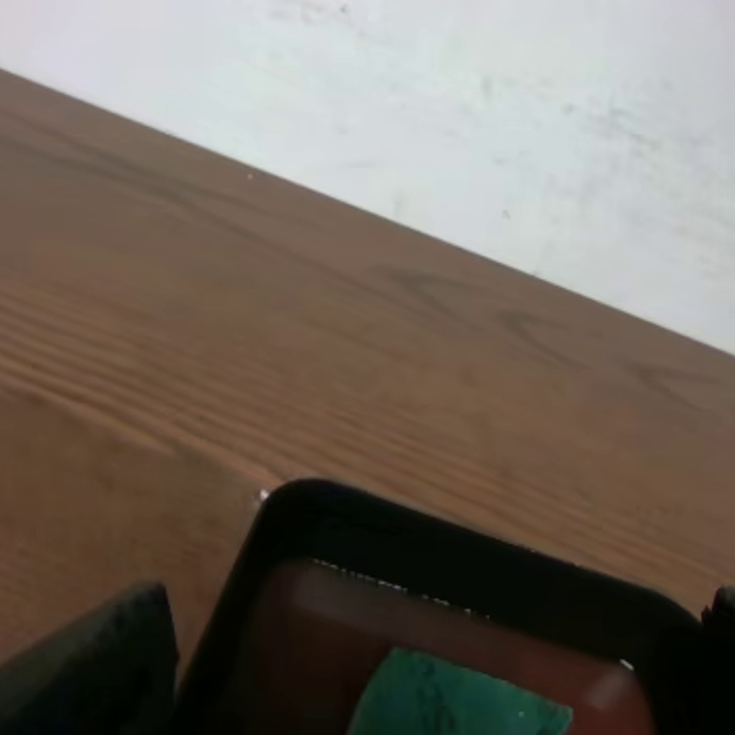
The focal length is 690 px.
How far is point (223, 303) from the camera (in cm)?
40.6
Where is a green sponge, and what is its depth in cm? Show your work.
Pixel: (437, 710)
Edges: (360, 702), (553, 702)
Apparent size = 553 - 360 = 193 px
True size ≈ 6.8 cm
Depth = focal length * true size / apparent size = 690 * 6.8 / 193 = 24.3 cm
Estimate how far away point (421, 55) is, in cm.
50.9
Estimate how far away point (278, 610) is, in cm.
26.0
